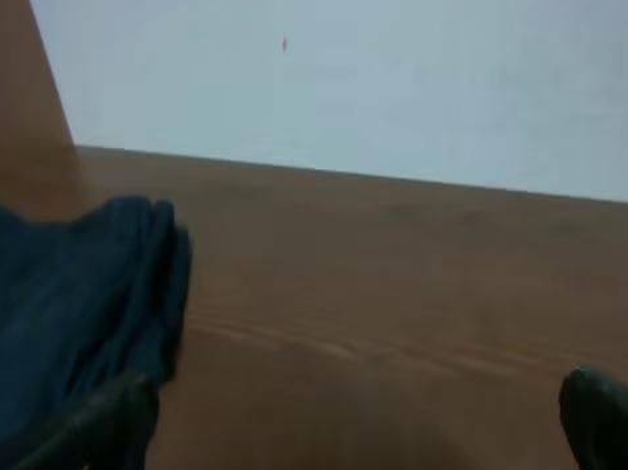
**find the forward offset of the cloth at (61,293) from the fingertips along the tool axis
I need it in mm. Digits only.**
190

**Relative to my gripper, is the cloth at (61,293) on the left or the right?**
left

